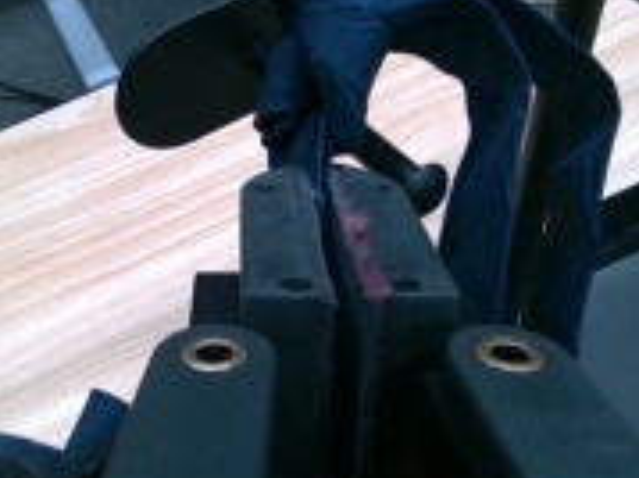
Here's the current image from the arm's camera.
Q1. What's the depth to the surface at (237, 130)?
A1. 0.390 m.

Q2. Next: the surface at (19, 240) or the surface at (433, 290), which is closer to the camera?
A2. The surface at (433, 290).

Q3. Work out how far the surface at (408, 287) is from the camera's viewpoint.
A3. 0.082 m.

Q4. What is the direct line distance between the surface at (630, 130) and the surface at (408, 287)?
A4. 0.330 m.

